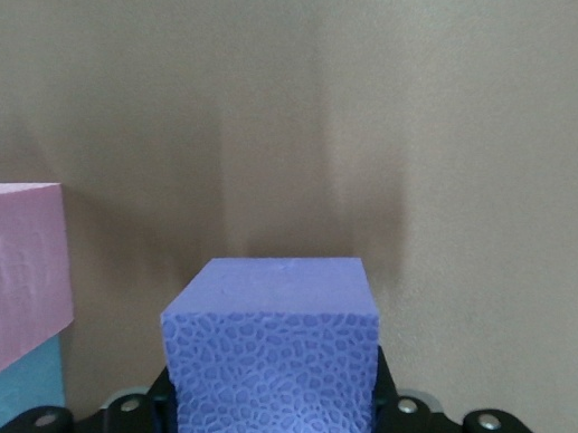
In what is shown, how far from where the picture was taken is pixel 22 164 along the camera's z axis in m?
0.19

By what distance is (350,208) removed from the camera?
0.589 ft

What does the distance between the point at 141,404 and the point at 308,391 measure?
4.6 cm

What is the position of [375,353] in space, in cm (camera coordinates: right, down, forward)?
(2.4, 3.9, 12.2)

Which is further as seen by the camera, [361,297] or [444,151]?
[444,151]

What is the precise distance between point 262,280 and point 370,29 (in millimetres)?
105

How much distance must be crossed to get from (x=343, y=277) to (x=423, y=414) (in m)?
0.05

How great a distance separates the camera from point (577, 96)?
0.16 metres

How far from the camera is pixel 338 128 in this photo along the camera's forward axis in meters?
0.17

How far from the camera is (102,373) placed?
0.666ft

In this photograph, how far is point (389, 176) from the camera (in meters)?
0.18

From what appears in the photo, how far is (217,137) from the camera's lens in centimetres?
18.0

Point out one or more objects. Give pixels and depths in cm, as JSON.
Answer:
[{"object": "purple block", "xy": [271, 368], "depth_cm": 12.5}, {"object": "pink block", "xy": [2, 279], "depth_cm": 15.8}]

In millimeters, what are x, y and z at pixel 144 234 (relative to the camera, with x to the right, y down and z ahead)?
(-62, 8, 190)

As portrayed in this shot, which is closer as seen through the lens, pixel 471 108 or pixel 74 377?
pixel 471 108

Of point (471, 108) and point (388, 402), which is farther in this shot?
point (471, 108)

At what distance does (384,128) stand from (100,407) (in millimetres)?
182

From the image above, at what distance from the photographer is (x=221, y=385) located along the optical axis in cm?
12.7
